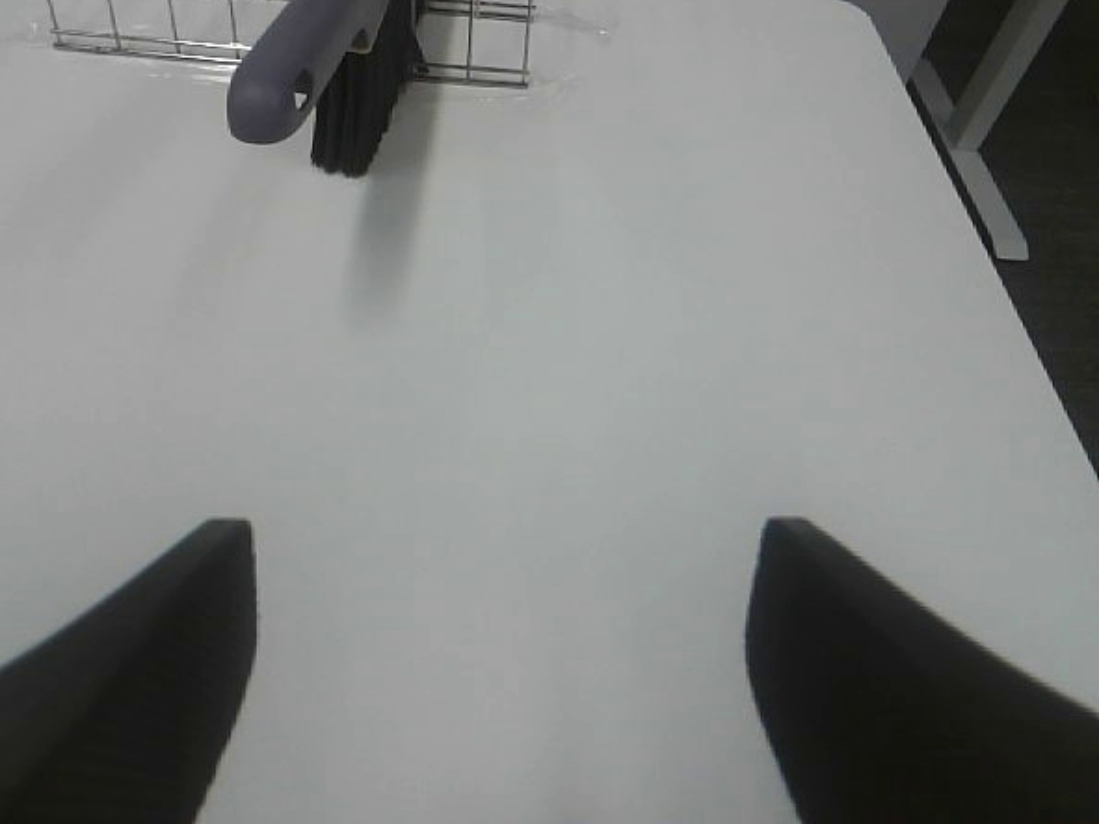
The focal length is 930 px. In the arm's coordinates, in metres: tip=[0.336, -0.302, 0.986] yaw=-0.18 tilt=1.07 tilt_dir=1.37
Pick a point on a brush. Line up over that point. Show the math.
Brush: at (330, 34)
Where the gripper would land: below the image
Gap right in the image ≈ -0.061 m
Gap up in the image ≈ 0.292 m
Image right, in the arm's axes = (cos(yaw), sin(yaw)) = (cos(-0.18), sin(-0.18)) = (0.984, -0.179)
Image up, in the arm's axes = (-sin(yaw), cos(yaw)) = (0.179, 0.984)
Move = gap right · image right + gap up · image up = -0.061 · (0.984, -0.179) + 0.292 · (0.179, 0.984) = (-0.008, 0.298) m
New position = tip + move = (0.336, -0.302) + (-0.008, 0.298) = (0.328, -0.004) m
Distance to move = √((-0.008)² + 0.298²) = 0.298 m
Lined up before moving (within 0.02 m)? 0.298 ≥ 0.02, so no
